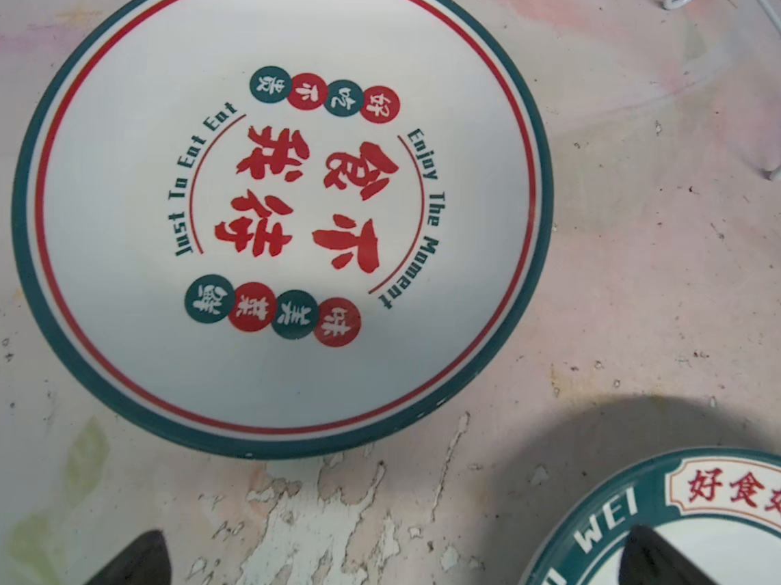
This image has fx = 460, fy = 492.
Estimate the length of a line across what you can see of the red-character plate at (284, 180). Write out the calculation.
Actual span ≈ 19.8 cm
Opposite edges: (13, 211), (551, 199)
Span in pixels = √((551 − 13)² + (211 − 199)²) = 538 px
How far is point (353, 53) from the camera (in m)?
0.21
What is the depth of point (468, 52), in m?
0.20
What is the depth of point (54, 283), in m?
0.16
